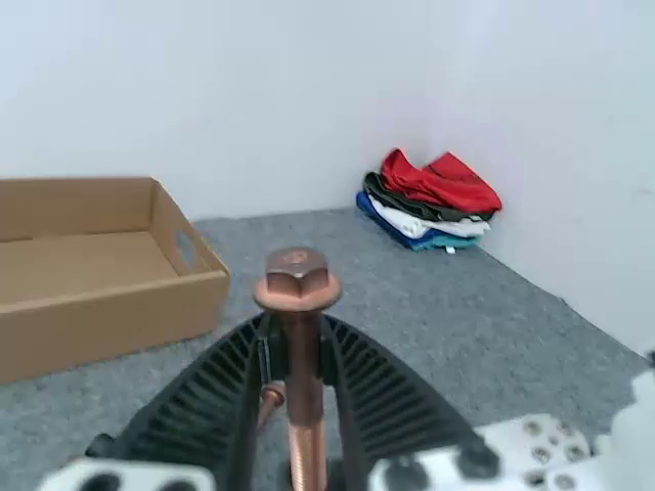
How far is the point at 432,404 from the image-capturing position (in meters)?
0.09

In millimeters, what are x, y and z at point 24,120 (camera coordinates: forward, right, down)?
(431, -282, -117)

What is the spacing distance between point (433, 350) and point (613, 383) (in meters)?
0.22

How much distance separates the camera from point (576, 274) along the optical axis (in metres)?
0.65

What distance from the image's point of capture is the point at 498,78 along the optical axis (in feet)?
2.33

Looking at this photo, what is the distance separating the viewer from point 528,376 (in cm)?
49.7

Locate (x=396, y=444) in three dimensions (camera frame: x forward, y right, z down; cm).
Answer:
(8.4, 1.3, 3.6)

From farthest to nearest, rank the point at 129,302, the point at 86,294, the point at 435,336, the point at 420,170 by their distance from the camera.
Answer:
the point at 420,170 → the point at 435,336 → the point at 129,302 → the point at 86,294

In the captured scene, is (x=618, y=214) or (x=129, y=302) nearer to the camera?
(x=129, y=302)

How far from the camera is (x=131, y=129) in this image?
1.630ft

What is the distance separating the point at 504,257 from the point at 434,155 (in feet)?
0.72

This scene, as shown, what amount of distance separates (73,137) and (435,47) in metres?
0.52

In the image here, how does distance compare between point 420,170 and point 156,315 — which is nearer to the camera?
point 156,315

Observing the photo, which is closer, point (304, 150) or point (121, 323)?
point (121, 323)

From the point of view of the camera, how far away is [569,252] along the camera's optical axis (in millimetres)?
658

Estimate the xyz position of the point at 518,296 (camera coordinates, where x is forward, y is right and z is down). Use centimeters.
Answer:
(65.5, 27.1, 7.1)

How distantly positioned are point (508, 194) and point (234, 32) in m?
0.47

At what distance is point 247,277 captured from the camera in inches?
20.08

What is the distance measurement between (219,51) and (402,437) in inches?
20.07

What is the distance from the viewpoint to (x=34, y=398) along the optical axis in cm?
32.0

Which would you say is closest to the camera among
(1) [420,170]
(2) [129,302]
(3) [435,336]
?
(2) [129,302]

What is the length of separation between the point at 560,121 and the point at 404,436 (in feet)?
2.21

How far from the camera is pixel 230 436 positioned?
8.5cm
